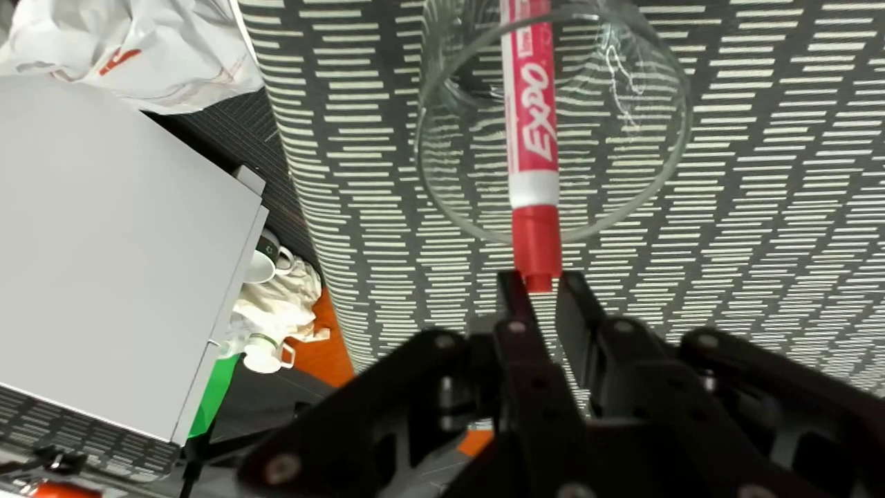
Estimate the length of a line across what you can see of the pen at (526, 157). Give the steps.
Real size ≈ 1.7 cm
Edge pixels: (508, 159), (557, 156)
Size in pixels = √((557 − 508)² + (159 − 156)²) = 49 px
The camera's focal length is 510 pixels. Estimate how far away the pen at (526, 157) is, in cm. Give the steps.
Depth = focal length × real size / size in pixels = 510 × 1.7 / 49 = 17.7 cm
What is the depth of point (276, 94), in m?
0.232
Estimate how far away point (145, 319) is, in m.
0.647
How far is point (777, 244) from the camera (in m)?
0.307
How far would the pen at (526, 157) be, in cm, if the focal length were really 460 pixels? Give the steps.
Depth = focal length × real size / size in pixels = 460 × 1.7 / 49 = 16.0 cm
